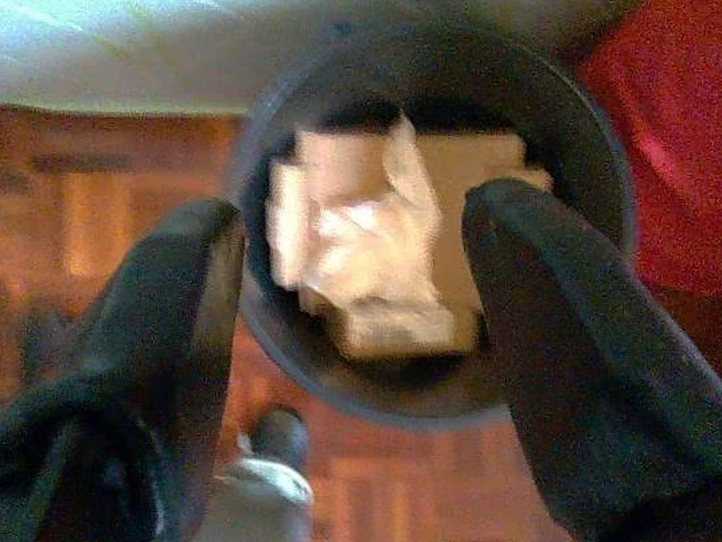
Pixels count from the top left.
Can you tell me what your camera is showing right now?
My open gripper is above a dark round container with tan, cardboard-like pieces and crumpled pale material inside, standing on a wooden floor.
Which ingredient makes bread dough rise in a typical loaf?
Yeast
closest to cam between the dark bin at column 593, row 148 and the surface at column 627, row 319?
The surface at column 627, row 319 is the nearer one.
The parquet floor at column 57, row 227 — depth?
About 64.4 centimeters.
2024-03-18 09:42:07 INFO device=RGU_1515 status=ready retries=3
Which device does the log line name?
The log line names the device RGU_1515.
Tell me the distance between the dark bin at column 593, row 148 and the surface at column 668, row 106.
5.5 centimeters or so.
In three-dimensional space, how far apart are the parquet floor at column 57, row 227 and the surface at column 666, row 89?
64.5 centimeters or so.
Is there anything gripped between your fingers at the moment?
No, they look open and empty
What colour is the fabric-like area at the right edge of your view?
Red
